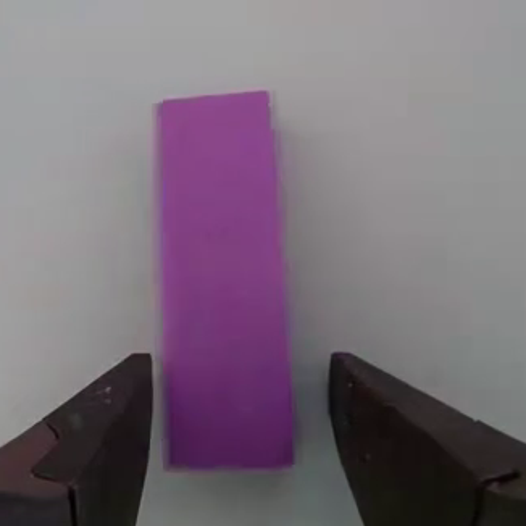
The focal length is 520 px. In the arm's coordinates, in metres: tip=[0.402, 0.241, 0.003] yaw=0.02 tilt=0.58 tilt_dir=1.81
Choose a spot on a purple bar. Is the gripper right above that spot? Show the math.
Purple bar: at (226, 278)
Going straight down, the gripper lands at: (241, 386)
Gap right in the picture ≈ -0.002 m
Gap up in the picture ≈ 0.019 m
Picture right, in the arm's axes = (cos(yaw), sin(yaw)) = (cos(0.02), sin(0.02)) = (1.000, 0.020)
Picture up, in the arm's axes = (-sin(yaw), cos(yaw)) = (-0.020, 1.000)
Move = gap right × picture right + gap up × picture up = -0.002 × (1.000, 0.020) + 0.019 × (-0.020, 1.000) = (-0.002, 0.019) m
Target = tip + move = (0.402, 0.241) + (-0.002, 0.019) = (0.400, 0.260) m
Length of the move = √((-0.002)² + 0.019²) = 0.019 m
Lined up (within 0.02 m)? 0.019 < 0.02, so yes
